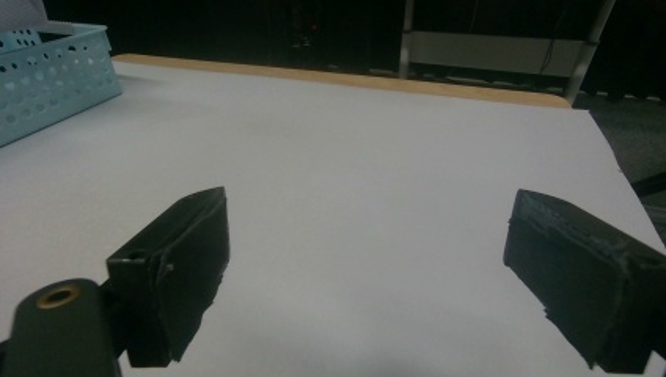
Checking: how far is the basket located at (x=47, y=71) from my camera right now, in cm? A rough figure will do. Roughly 37cm
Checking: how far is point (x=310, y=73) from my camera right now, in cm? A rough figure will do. Roughly 56cm
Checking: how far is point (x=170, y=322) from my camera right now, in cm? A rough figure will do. Roughly 7cm
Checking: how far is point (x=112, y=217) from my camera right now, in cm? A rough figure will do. Roughly 26cm
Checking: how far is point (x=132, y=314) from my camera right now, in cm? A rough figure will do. Roughly 6cm
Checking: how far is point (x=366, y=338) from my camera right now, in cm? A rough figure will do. Roughly 18cm
